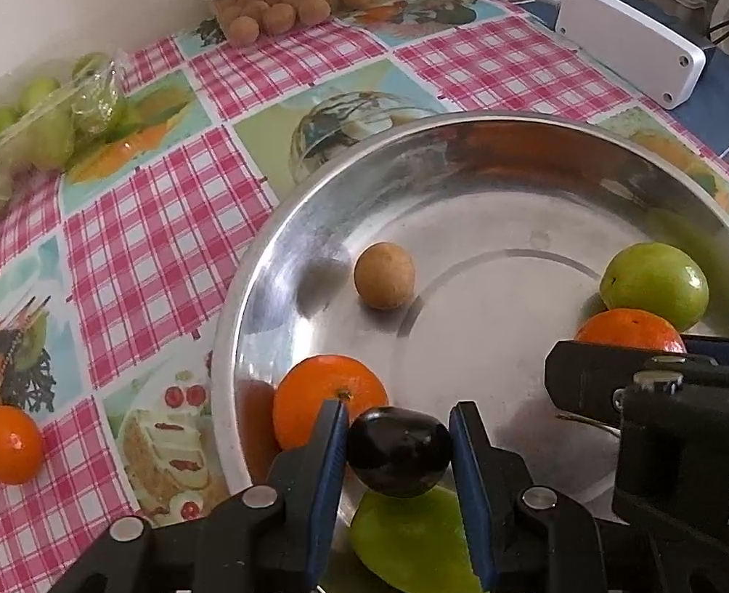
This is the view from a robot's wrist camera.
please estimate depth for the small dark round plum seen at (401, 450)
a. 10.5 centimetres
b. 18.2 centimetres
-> a. 10.5 centimetres
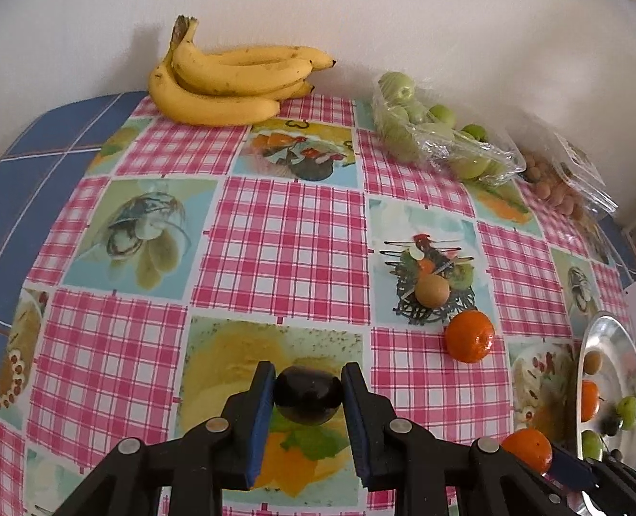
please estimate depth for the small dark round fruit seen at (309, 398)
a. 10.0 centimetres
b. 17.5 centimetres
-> a. 10.0 centimetres
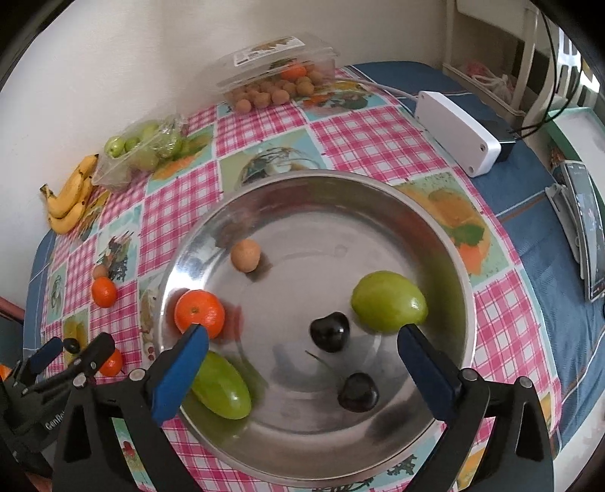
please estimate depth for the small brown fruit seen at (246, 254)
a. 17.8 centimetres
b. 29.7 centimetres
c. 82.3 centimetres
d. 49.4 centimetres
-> a. 17.8 centimetres
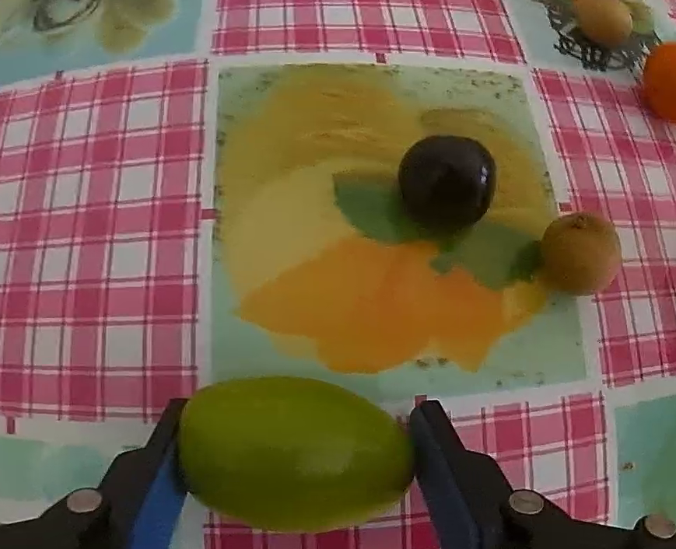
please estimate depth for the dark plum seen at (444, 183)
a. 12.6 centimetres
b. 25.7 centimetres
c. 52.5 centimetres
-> a. 12.6 centimetres
